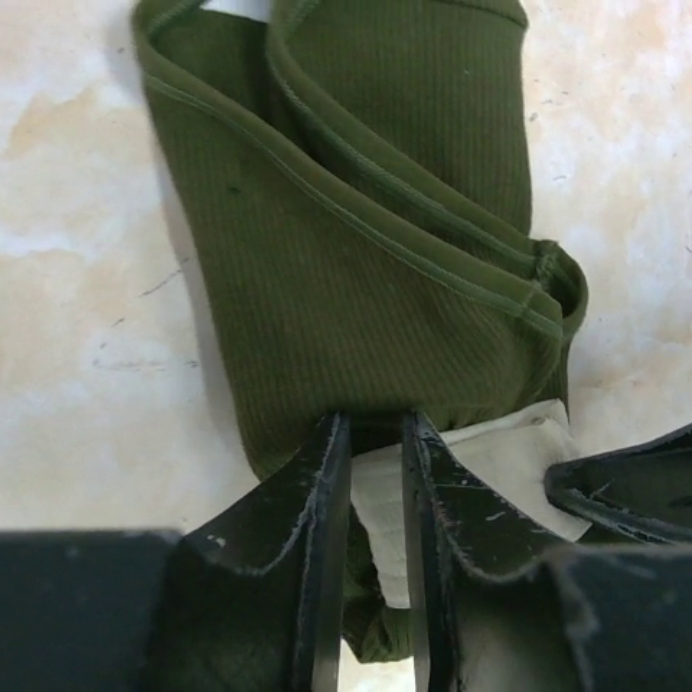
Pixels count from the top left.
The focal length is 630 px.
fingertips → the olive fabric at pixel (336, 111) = 3 inches.
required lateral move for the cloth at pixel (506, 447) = Right.
